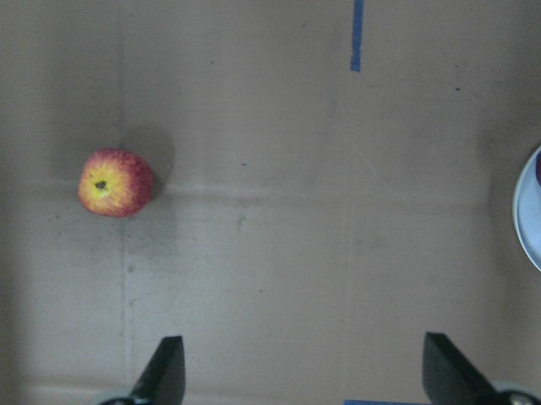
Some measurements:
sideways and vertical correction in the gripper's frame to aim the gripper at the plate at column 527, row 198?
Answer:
right: 25 centimetres; up: 4 centimetres
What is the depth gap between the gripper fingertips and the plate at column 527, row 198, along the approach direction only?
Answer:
26 centimetres
